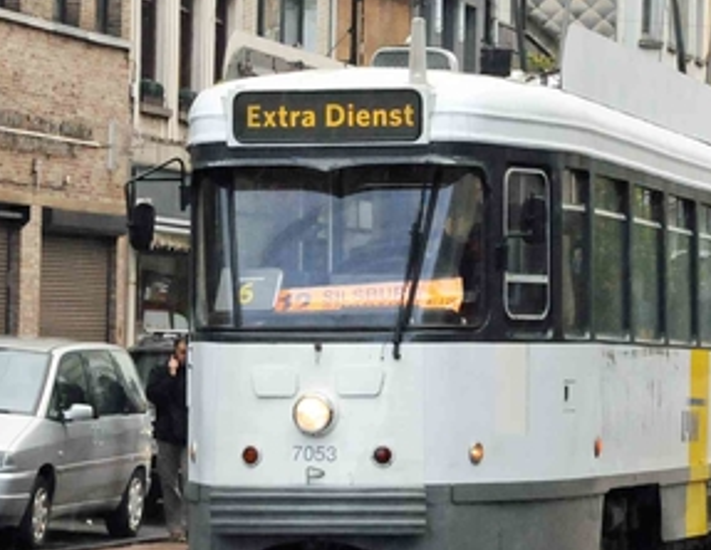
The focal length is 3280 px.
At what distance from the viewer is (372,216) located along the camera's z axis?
17632mm

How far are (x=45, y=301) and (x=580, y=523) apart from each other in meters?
20.2

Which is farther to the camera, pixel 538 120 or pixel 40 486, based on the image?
pixel 40 486

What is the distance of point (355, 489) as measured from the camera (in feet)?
57.0

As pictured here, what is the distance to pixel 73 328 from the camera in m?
39.5

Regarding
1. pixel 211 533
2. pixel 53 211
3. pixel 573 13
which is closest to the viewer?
pixel 211 533

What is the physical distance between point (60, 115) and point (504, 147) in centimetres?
2082

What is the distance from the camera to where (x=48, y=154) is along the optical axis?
124ft

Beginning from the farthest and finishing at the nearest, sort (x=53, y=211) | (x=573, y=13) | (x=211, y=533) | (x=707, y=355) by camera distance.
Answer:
(x=573, y=13), (x=53, y=211), (x=707, y=355), (x=211, y=533)

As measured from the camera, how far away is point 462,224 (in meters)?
17.7

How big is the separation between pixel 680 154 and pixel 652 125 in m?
0.53

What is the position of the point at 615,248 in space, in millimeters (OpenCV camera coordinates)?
(1563, -156, 19689)

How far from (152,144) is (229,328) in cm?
2409

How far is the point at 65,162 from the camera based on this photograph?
38455 millimetres

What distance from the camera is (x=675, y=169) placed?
21.3 metres

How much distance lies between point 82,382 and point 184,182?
28.7 ft

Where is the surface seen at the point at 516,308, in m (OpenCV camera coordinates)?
(0.88, 0.18, 17.95)

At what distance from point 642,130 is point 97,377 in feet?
27.3

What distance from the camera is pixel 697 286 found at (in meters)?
22.1

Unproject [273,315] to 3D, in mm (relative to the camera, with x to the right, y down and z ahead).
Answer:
(-440, 220, 17710)

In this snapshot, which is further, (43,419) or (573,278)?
(43,419)

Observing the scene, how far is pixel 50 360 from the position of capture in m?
26.5

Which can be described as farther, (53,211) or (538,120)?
(53,211)
